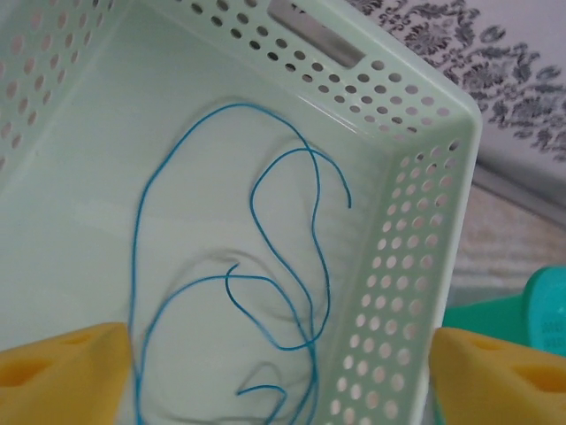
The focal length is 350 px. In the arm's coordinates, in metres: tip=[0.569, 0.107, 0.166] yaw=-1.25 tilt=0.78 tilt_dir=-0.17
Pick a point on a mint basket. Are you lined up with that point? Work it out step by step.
Mint basket: at (424, 221)
Going straight down, the gripper lands at: (185, 312)
Gap right in the image ≈ 0.144 m
Gap up in the image ≈ 0.060 m
Image right, in the arm's axes = (cos(yaw), sin(yaw)) = (cos(-1.25), sin(-1.25)) = (0.315, -0.949)
Image up, in the arm's axes = (-sin(yaw), cos(yaw)) = (0.949, 0.315)
Move = gap right × image right + gap up × image up = 0.144 × (0.315, -0.949) + 0.060 × (0.949, 0.315) = (0.102, -0.118) m
New position = tip + move = (0.569, 0.107) + (0.102, -0.118) = (0.671, -0.011) m
Distance to move = √(0.102² + (-0.118)²) = 0.156 m
Lined up (within 0.02 m)? 0.156 ≥ 0.02, so no
